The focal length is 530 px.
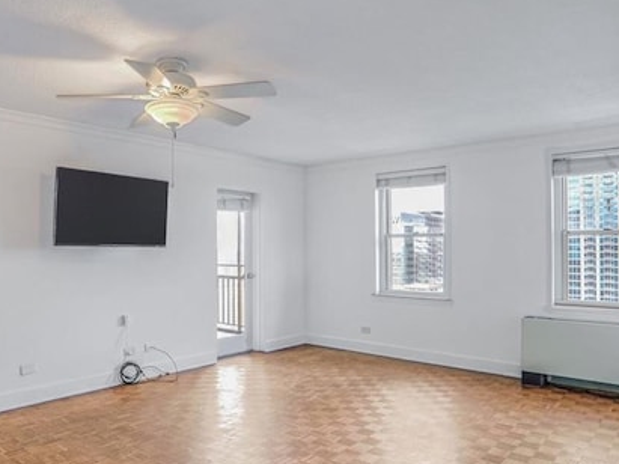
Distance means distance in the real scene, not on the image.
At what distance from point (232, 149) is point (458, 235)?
2.67 m

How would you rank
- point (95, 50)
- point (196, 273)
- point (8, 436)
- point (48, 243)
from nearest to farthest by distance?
point (95, 50), point (8, 436), point (48, 243), point (196, 273)

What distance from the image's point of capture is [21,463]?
307 cm

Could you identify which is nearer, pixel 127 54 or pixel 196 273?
pixel 127 54

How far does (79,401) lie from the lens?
4.36 meters

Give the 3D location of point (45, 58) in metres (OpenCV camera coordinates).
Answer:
(-1.53, -1.01, 2.97)

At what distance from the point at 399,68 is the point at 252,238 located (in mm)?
3636

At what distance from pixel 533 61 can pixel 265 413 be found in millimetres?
3096

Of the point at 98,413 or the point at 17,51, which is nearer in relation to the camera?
the point at 17,51

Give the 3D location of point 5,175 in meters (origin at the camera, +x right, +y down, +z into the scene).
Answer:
(-2.47, -0.46, 4.13)

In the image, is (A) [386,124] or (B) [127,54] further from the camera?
(A) [386,124]

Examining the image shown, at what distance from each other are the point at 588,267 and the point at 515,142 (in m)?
1.40

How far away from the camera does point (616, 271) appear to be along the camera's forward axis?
5.08m

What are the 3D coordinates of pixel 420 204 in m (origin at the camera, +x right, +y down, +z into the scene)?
(1.30, -0.33, 6.31)

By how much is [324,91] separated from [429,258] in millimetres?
3075

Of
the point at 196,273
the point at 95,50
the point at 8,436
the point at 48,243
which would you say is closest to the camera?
the point at 95,50

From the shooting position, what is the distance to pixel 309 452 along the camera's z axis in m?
3.34

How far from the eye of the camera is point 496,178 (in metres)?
5.64

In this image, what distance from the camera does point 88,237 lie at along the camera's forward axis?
14.3 feet

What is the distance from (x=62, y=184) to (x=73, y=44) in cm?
171

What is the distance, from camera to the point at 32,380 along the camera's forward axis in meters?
4.26

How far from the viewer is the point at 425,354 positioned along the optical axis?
606cm

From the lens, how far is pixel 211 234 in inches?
231
